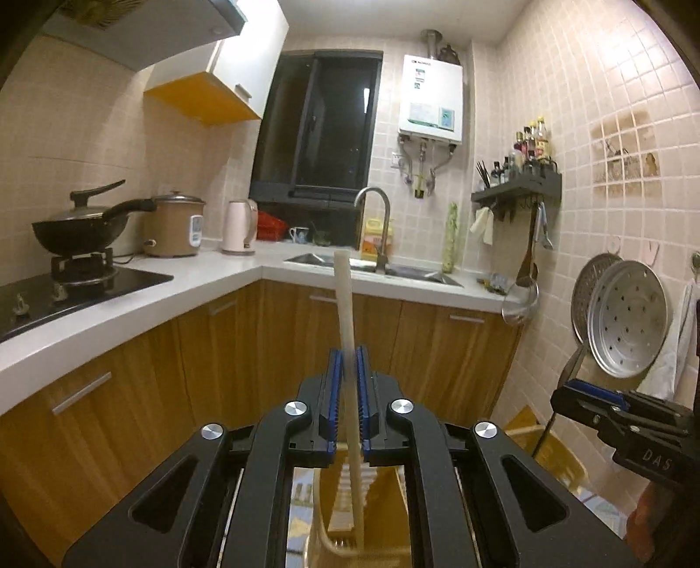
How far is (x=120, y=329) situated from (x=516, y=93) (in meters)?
1.742

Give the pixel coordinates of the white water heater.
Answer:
(431, 101)

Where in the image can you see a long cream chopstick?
(344, 297)

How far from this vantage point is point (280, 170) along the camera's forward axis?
4.948 feet

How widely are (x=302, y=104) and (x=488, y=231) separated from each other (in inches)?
53.44

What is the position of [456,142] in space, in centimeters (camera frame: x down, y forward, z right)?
(-79.2, 120.9, 57.4)

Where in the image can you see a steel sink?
(371, 266)

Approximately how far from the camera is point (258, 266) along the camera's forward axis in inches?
36.33

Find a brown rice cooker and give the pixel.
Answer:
(175, 227)

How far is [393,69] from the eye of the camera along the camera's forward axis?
1.237 metres

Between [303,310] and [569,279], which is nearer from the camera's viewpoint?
[569,279]

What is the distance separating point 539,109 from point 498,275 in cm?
79.0

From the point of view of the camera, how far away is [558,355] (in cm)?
66.1

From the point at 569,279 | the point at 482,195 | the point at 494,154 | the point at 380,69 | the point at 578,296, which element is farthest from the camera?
the point at 380,69

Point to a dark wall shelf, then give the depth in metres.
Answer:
(516, 188), 0.753 metres

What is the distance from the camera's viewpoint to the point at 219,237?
128.8 centimetres

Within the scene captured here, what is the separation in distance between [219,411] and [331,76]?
190.8cm

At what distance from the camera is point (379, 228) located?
4.547ft

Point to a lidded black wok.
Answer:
[79, 227]

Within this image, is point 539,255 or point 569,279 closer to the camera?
point 569,279

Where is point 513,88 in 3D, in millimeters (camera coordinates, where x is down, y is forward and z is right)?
(-1067, 924, 872)

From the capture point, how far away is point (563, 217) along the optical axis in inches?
27.33

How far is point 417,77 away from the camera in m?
1.122
